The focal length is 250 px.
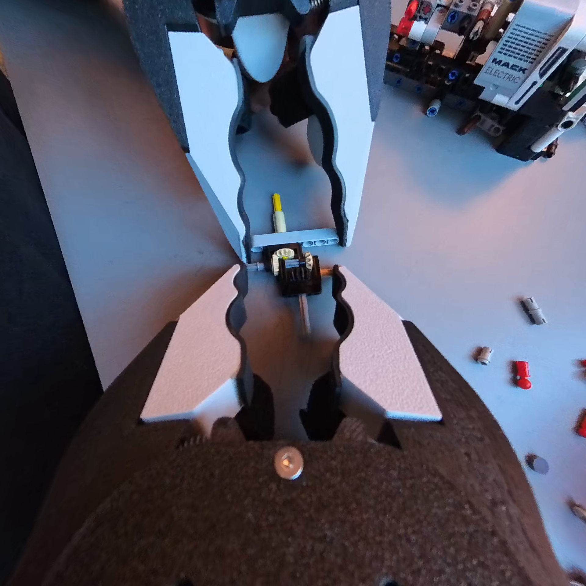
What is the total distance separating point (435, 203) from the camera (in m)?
0.17

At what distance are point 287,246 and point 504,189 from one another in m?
0.15

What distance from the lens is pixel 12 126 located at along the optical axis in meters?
0.17

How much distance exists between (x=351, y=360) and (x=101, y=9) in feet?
1.14

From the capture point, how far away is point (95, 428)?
59mm

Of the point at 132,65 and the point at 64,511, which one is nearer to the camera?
the point at 64,511

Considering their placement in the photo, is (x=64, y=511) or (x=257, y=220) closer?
(x=64, y=511)

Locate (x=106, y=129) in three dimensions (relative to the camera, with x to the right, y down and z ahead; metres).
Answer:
(-0.136, -0.119, 0.180)

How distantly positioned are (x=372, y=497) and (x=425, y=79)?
0.25 metres

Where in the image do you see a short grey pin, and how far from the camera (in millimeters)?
(253,266), 150 millimeters

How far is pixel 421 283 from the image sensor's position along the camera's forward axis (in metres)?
0.15

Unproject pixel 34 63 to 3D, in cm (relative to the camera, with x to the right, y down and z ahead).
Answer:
(-20.6, -18.2, 19.5)

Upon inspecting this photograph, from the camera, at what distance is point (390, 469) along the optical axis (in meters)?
0.05

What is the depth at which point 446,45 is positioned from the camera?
0.19m

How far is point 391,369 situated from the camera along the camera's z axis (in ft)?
0.24

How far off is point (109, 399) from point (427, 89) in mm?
261

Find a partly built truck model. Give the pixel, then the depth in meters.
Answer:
[507, 73], 0.139 meters

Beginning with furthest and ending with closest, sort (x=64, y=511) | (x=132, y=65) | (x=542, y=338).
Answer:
1. (x=132, y=65)
2. (x=542, y=338)
3. (x=64, y=511)

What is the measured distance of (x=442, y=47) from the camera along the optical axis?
173 millimetres
